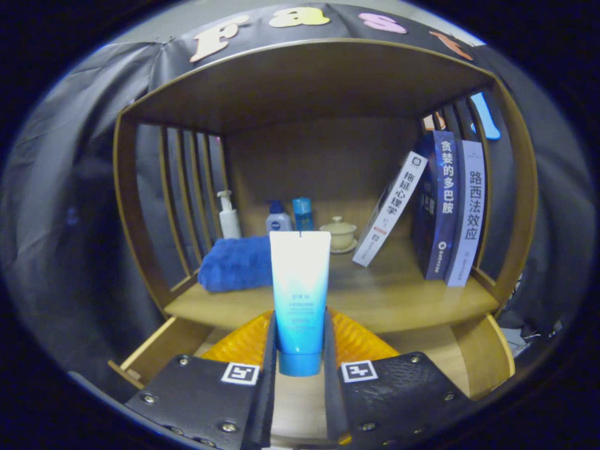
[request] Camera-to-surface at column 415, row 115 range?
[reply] I'd say 38.5 cm.
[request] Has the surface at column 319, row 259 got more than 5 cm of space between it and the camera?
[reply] yes
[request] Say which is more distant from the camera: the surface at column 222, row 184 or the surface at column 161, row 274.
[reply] The surface at column 222, row 184, by depth.
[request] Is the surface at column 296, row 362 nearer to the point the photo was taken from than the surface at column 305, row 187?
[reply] yes
